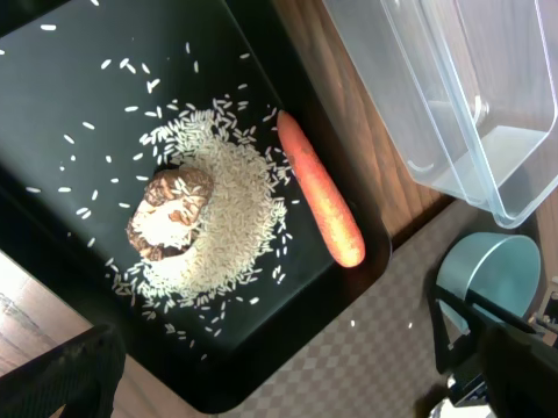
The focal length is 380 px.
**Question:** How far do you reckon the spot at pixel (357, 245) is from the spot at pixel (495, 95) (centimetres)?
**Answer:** 19.7 centimetres.

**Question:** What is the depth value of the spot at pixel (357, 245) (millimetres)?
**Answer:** 297 millimetres.

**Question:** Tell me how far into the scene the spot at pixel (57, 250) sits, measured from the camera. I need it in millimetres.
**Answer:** 236 millimetres.

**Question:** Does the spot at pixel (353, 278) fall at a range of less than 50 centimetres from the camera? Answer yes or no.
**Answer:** Yes.

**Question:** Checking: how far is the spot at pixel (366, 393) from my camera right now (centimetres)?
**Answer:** 39.3 centimetres.

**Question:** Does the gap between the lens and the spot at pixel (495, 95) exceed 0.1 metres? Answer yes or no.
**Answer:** Yes.

